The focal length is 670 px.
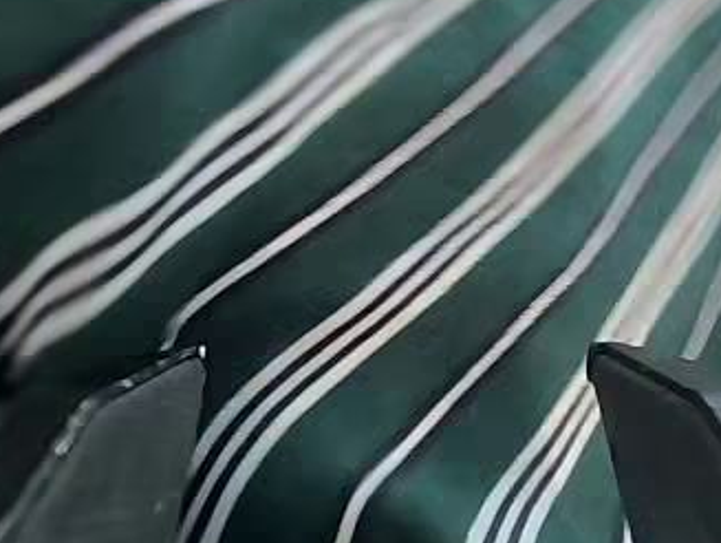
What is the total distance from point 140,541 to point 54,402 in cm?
2.0

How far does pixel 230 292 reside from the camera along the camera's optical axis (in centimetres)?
10.1

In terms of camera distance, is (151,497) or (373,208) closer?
(151,497)

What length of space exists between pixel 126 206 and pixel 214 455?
0.037 meters

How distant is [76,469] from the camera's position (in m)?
0.063

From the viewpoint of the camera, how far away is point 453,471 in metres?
0.106

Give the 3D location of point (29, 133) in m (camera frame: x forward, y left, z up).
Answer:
(0.094, 0.044, 0.018)

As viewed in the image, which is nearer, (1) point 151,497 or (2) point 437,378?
(1) point 151,497

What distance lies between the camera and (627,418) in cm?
8.3

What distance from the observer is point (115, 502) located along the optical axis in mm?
70

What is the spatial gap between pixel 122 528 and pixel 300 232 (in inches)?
2.09

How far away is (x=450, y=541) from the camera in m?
0.097

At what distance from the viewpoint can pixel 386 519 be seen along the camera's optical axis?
96 mm

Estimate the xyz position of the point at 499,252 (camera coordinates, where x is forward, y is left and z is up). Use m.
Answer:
(0.128, -0.027, 0.003)

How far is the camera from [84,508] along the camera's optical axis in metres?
0.064

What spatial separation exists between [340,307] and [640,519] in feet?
0.177

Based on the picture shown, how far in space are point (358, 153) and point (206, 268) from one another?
0.035 metres

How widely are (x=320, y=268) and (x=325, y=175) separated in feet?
0.054

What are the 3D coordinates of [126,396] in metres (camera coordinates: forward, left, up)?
(0.073, 0.026, -0.014)

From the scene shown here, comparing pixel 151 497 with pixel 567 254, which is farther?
pixel 567 254

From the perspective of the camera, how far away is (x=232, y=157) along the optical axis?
0.106m
